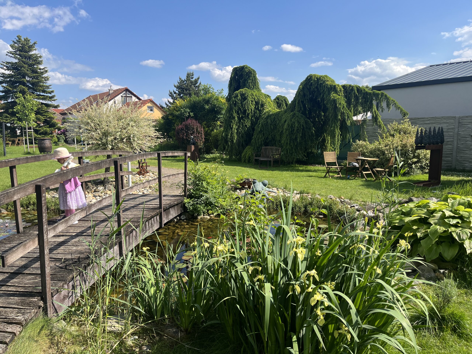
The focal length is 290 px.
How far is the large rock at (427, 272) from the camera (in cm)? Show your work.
Edges: (417, 267), (435, 280)
Real span ≈ 23.3 cm
Apparent span = sqrt((435 - 417)^2 + (280 - 267)^2) = 22 px
Depth = focal length * real span / apparent span = 290 * 23.3 / 22 = 307.1 cm
